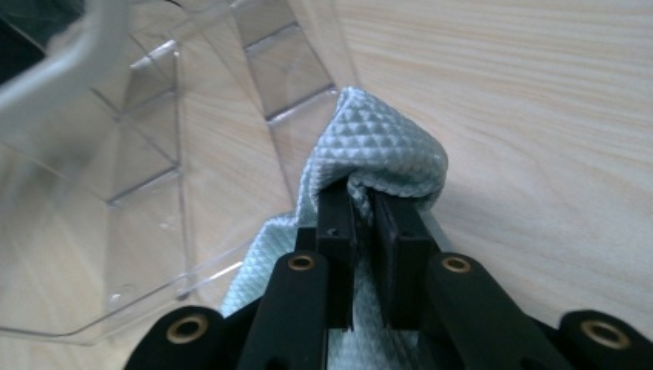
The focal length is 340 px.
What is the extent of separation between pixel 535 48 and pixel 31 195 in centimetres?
32.1

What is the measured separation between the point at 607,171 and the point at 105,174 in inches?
10.20

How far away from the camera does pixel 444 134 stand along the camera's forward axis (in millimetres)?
142

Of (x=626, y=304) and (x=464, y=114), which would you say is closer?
(x=626, y=304)

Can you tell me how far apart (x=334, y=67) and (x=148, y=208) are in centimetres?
13.1

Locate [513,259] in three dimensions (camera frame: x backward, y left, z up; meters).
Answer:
(-0.107, -0.061, -0.024)

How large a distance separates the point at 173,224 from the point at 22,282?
9.9 centimetres

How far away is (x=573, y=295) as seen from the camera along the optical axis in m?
0.10

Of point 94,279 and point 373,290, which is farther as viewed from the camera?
point 94,279

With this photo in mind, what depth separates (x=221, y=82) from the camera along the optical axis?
227mm

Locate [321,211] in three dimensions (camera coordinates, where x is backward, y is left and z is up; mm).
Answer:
(-84, 1, -7)

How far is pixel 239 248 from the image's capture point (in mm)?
147

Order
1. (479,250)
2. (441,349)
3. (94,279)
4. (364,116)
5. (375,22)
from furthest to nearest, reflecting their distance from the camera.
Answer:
1. (375,22)
2. (94,279)
3. (479,250)
4. (364,116)
5. (441,349)

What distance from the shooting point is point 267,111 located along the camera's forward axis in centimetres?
19.3

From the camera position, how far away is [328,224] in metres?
0.08

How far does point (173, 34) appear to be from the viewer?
29.9 centimetres

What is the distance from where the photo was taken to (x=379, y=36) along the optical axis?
195 millimetres
